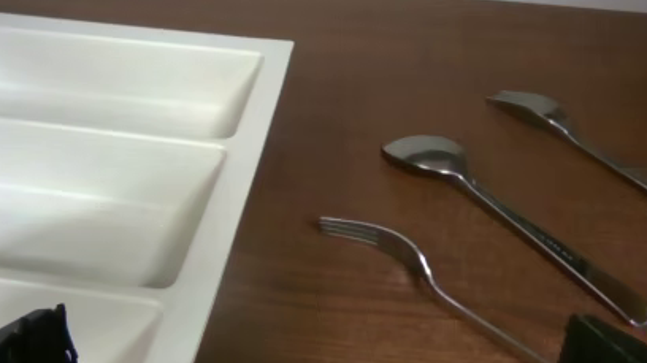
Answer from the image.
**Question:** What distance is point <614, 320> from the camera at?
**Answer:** Roughly 28.0 cm.

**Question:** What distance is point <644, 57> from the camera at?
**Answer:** Roughly 49.4 cm.

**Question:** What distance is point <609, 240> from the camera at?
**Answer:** Roughly 32.0 cm.

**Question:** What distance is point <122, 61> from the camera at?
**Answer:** Roughly 37.2 cm.

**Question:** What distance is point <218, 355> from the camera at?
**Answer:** Roughly 25.4 cm.

